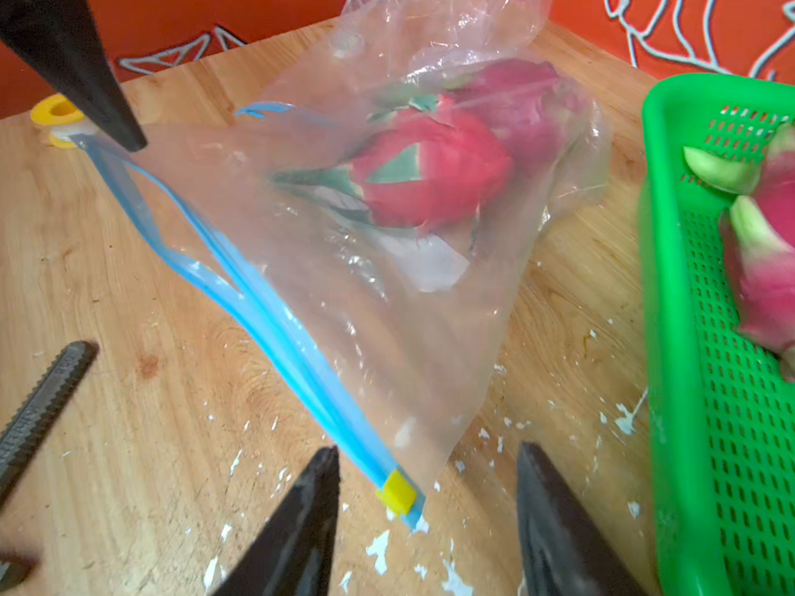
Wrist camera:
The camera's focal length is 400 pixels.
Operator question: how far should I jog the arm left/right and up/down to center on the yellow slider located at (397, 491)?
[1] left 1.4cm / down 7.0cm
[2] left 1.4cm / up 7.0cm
1
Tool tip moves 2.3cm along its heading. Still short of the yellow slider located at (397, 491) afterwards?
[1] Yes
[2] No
1
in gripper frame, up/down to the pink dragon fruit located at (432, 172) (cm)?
Up 0.6cm.
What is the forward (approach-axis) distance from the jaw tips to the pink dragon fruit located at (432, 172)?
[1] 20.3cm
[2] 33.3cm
1
